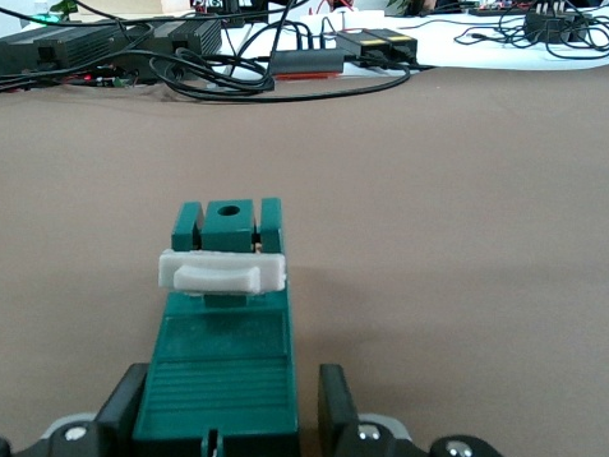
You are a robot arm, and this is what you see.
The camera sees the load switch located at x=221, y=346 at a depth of 15 centimetres.
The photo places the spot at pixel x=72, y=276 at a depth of 24 centimetres.
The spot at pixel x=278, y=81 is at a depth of 63 centimetres.
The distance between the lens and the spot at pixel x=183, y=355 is 14 centimetres.
